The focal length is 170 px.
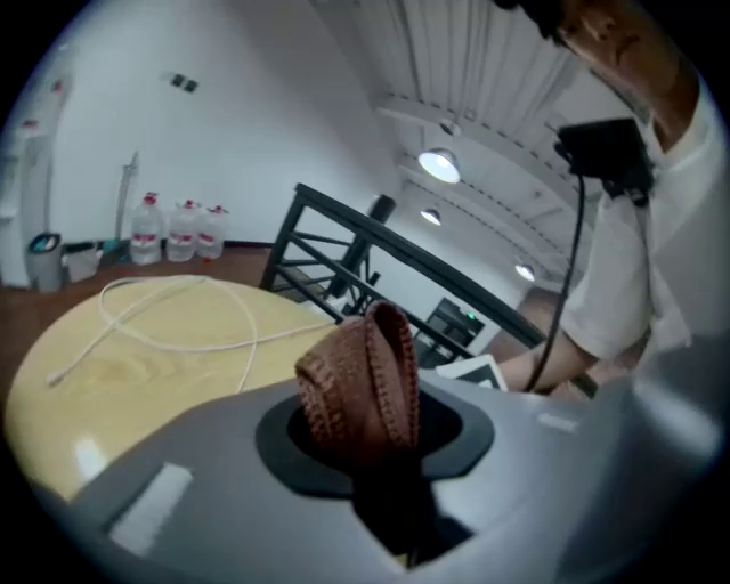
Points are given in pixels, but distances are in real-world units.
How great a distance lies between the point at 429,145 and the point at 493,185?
133.1 centimetres

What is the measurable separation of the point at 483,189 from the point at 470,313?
9.769 feet

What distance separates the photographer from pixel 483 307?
19.31 inches

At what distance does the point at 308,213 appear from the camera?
218.5cm

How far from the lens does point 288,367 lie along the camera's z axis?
23.9 centimetres

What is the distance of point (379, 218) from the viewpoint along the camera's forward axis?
4.726 ft

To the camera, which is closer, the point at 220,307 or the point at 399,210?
the point at 220,307

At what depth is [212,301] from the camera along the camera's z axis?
0.825ft

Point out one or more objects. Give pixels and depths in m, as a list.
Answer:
- cloth [359,382]: 0.060 m

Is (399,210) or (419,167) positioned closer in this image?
(419,167)

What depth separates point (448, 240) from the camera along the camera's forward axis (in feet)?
13.941

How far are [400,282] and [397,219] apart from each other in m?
1.789

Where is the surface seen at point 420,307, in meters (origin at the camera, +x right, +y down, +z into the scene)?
(1.429, 0.577, 4.258)

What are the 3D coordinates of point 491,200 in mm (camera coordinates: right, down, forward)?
(2539, -1703, 2790)

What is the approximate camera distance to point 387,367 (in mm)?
67

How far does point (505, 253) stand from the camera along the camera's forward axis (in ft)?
12.376

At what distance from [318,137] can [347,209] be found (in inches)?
71.81

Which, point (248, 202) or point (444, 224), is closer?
point (248, 202)
